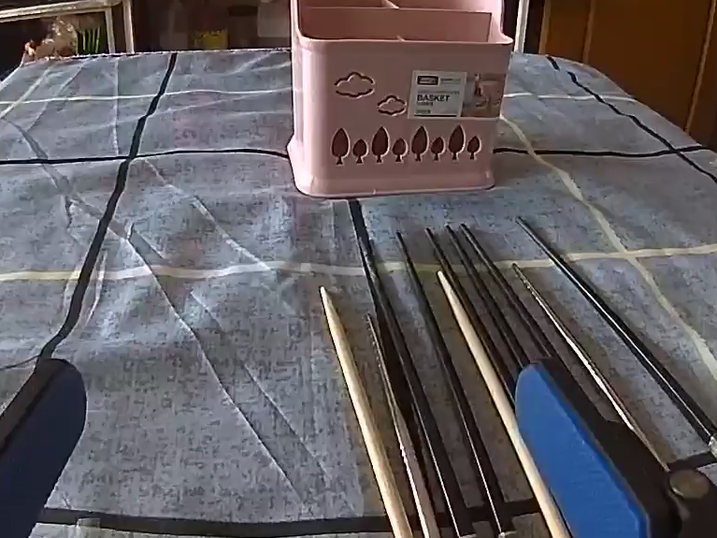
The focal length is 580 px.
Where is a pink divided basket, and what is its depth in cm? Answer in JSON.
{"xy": [400, 65], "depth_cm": 35.8}
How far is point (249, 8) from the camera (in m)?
1.63
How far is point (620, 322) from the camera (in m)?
0.27
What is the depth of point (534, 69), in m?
0.67
